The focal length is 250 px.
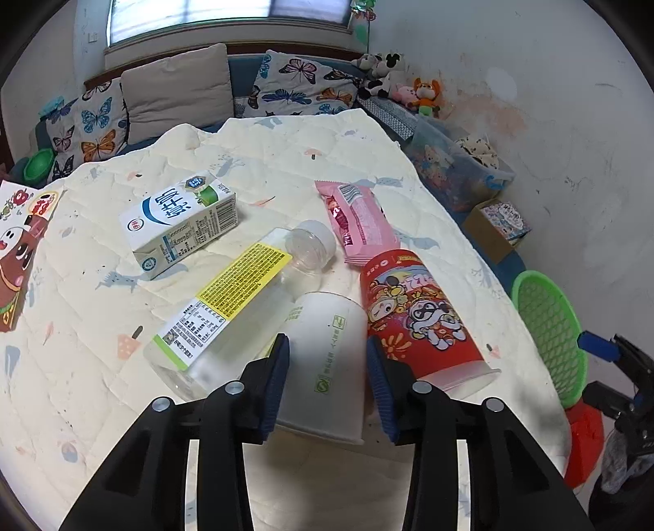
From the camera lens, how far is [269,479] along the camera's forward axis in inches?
4.89

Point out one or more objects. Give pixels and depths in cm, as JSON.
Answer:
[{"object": "white paper cup", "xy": [327, 360], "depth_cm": 12.3}]

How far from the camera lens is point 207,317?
128 millimetres

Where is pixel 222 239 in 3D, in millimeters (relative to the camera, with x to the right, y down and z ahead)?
(-100, -38, 227)

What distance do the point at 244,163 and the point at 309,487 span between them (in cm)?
36.2

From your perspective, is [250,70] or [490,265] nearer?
[490,265]

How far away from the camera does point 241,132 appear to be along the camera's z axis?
1.137ft

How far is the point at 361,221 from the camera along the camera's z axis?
229 mm

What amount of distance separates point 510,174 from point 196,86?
148.2cm

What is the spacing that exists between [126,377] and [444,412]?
207mm

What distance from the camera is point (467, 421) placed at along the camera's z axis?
6.2 cm

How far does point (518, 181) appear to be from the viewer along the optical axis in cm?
77.4

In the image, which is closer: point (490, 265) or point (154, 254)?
point (154, 254)

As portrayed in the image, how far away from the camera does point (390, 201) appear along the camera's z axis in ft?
1.02

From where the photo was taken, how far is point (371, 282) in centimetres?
18.2

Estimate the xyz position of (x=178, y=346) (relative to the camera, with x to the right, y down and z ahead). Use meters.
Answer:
(-0.078, 0.036, 0.114)

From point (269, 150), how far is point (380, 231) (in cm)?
22.4
